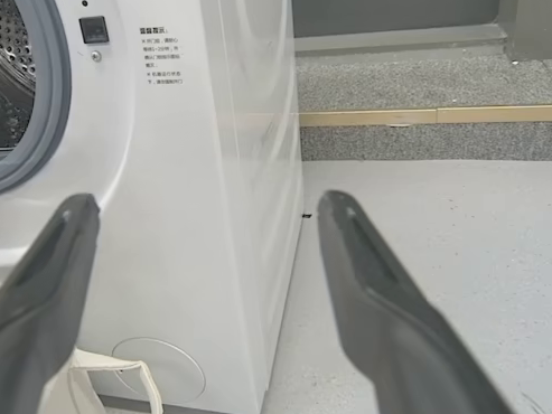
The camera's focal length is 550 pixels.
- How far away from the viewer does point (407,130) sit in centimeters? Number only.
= 113.1
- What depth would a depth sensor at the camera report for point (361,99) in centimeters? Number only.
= 115.8
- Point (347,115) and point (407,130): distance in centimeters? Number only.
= 11.9
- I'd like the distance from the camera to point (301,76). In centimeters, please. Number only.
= 127.0
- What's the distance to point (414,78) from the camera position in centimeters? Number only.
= 121.0
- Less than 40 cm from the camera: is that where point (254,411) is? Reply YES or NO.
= NO.
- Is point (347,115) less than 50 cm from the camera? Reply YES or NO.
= NO.
